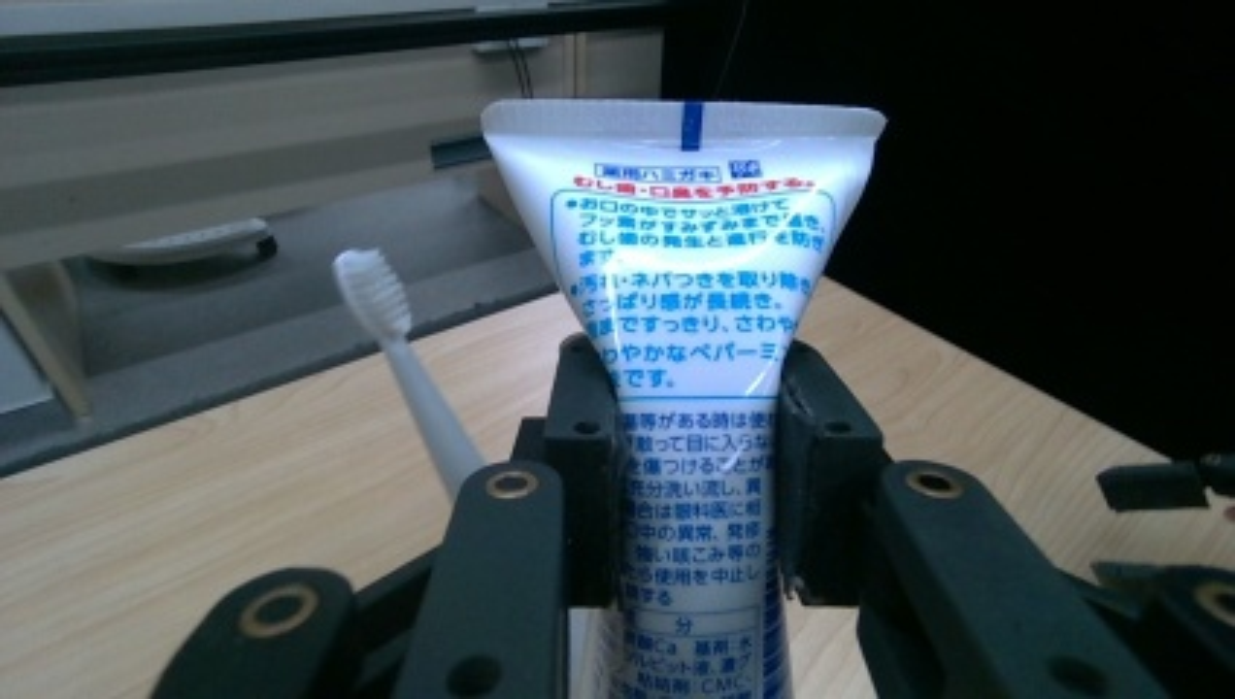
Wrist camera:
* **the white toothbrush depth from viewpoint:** 16.0 centimeters
